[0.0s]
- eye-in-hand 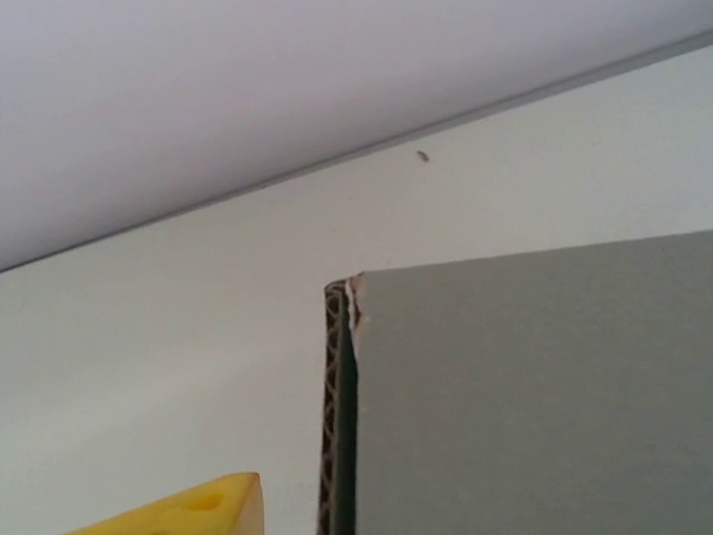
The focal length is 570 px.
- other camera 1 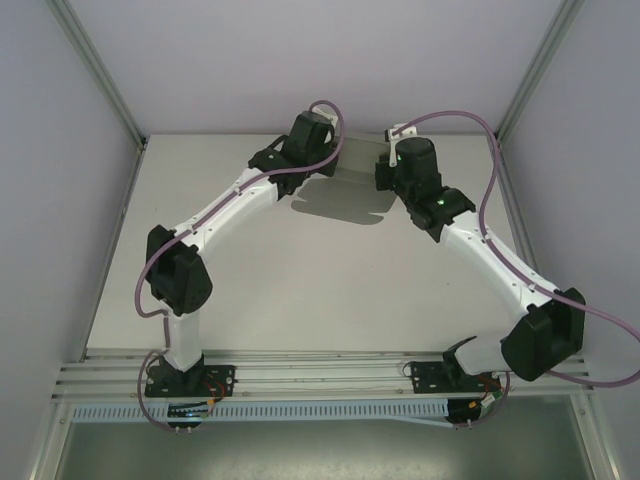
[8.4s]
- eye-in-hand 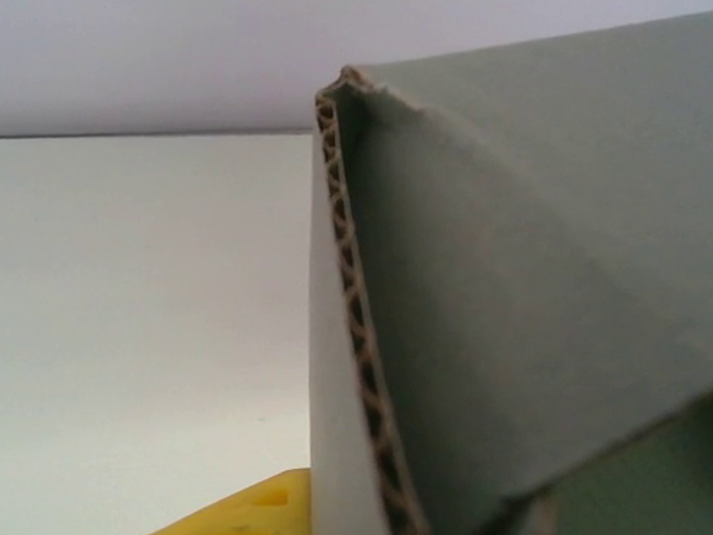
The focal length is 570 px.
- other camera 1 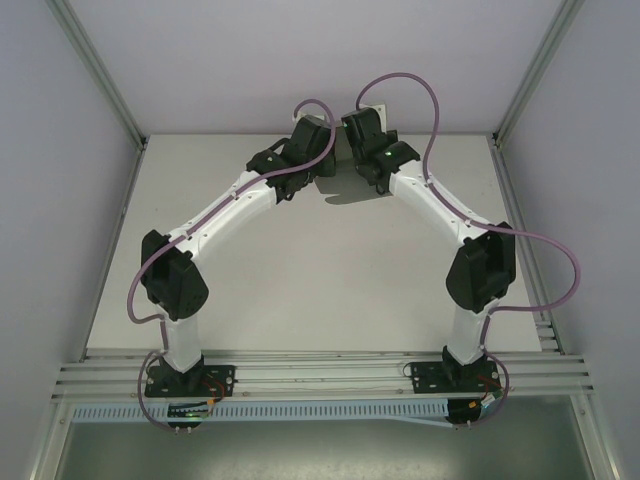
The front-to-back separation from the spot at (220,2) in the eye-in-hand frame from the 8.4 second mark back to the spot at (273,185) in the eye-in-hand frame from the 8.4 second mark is seven centimetres.
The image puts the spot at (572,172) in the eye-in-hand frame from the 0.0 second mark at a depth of forty-seven centimetres.
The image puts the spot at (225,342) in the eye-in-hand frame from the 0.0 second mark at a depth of thirty-eight centimetres.
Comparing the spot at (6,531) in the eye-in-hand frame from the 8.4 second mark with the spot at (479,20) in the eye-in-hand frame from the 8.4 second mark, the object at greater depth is the spot at (479,20) in the eye-in-hand frame from the 8.4 second mark.
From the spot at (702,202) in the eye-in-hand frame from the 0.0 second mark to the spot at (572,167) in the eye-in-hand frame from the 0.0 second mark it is ten centimetres.
